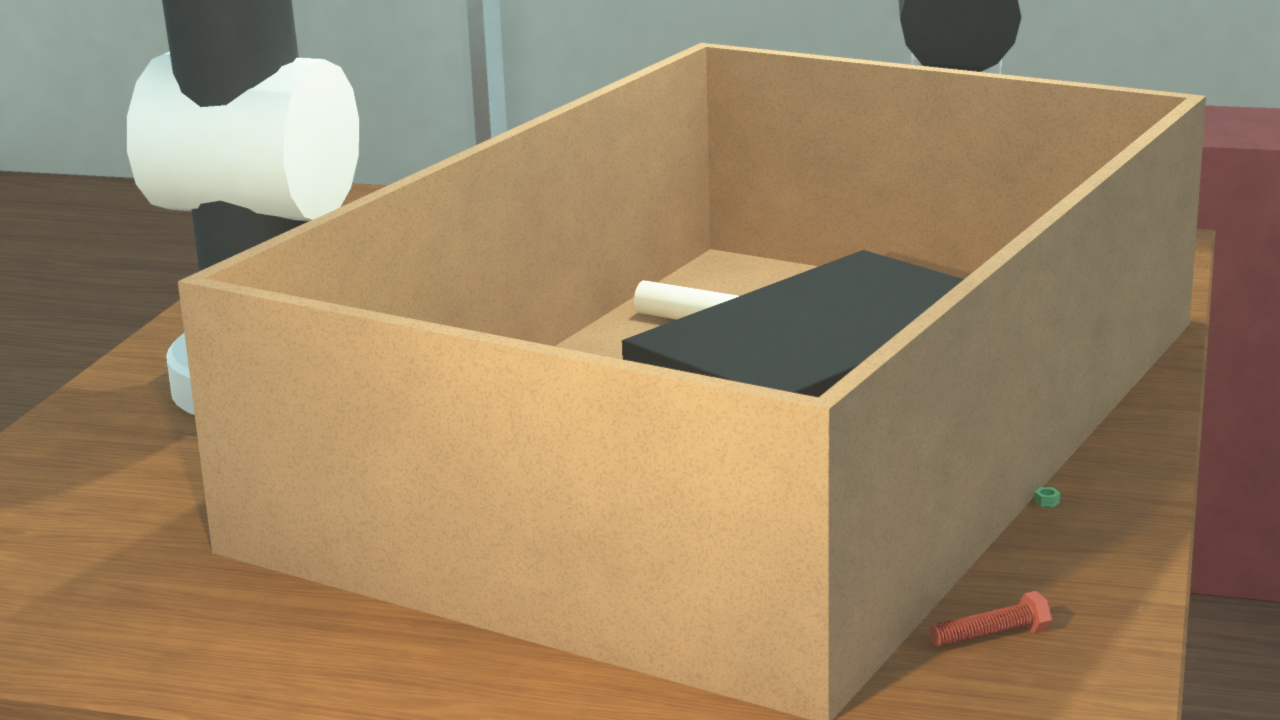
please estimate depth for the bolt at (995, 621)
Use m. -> 1.08
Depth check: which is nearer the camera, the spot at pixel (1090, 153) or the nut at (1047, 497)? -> nut at (1047, 497)
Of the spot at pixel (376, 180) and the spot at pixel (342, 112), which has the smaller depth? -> spot at pixel (342, 112)
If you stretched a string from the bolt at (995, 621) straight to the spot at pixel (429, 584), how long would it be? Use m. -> 0.31
